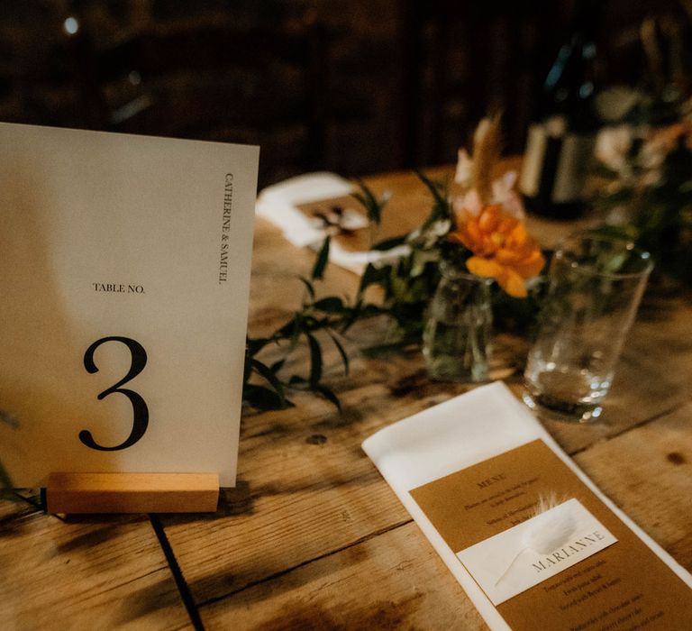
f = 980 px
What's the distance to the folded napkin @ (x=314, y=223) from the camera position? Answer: 89.4 centimetres
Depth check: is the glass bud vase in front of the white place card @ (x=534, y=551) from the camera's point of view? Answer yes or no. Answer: no
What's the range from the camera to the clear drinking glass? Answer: 73.4 centimetres
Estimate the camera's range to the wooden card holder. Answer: 55.8 centimetres
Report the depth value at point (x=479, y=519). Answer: 56.7 centimetres
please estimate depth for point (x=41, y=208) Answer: 51.7 centimetres
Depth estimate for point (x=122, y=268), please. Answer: 53.3 centimetres
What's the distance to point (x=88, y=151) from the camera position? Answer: 51.2 centimetres
